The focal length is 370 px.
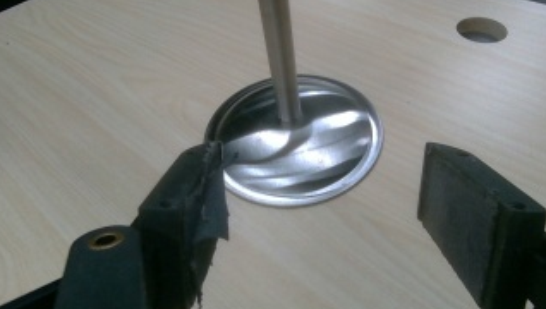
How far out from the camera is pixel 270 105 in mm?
325

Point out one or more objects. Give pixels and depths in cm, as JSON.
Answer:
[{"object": "base dish", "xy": [303, 143], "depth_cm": 29.8}]

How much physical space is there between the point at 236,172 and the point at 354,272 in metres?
0.11

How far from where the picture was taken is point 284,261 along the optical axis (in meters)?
0.24

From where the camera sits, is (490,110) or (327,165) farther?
(490,110)

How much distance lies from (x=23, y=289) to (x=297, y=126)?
0.22 meters

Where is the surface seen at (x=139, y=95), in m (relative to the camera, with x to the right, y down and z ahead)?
(-0.129, -0.058, 0.368)

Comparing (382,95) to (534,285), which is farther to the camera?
(382,95)

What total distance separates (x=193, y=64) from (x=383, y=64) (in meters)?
0.19

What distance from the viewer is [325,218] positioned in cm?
25.9

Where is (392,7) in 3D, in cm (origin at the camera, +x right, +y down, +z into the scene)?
(13.8, -16.9, 41.8)

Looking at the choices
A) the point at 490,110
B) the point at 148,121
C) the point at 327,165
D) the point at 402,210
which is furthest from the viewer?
the point at 148,121

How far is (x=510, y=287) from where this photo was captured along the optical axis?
71 mm

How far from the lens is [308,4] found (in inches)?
17.37

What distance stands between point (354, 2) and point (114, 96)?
28.9 centimetres

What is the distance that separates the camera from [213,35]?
421 millimetres

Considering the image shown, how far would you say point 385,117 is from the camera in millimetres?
312

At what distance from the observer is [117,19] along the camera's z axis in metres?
0.47
